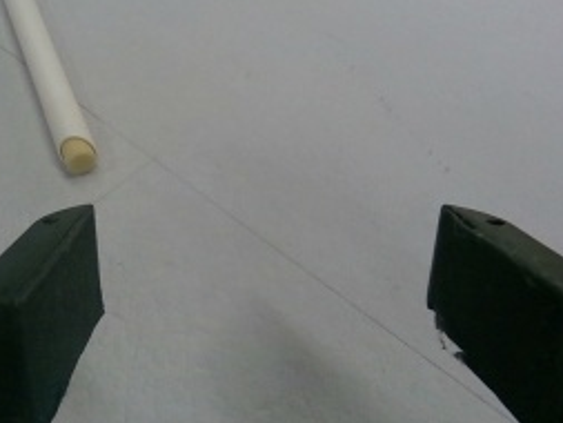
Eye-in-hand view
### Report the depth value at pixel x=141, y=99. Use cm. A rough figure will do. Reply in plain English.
Somewhere near 19 centimetres.

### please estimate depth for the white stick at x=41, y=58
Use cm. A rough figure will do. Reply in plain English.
Its depth is about 18 centimetres.

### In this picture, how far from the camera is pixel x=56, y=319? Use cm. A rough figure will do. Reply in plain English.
About 7 centimetres from the camera.

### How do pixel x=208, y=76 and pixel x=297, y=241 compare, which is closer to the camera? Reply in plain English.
Pixel x=297, y=241 is in front.

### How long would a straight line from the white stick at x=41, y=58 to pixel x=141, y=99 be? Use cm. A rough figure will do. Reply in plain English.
~4 centimetres

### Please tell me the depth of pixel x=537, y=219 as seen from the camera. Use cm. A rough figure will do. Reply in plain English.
I'd estimate 18 centimetres.

